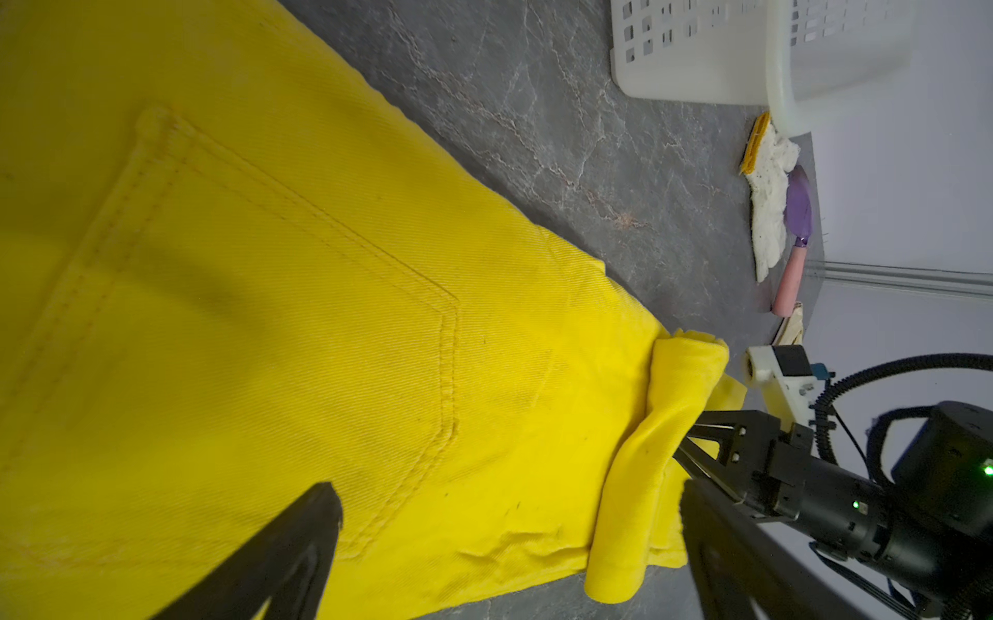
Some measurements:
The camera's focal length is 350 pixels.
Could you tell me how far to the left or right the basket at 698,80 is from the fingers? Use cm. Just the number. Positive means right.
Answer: 10.4
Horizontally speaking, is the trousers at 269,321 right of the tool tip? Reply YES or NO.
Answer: NO
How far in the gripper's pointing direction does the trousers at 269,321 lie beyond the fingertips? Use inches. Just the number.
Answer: 1.8
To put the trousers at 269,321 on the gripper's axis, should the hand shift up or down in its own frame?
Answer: up
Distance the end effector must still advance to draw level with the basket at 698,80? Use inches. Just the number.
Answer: 5.8
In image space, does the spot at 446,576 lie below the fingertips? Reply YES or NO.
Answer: YES
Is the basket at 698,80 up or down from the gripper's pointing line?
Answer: up
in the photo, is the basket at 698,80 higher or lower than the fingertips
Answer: higher
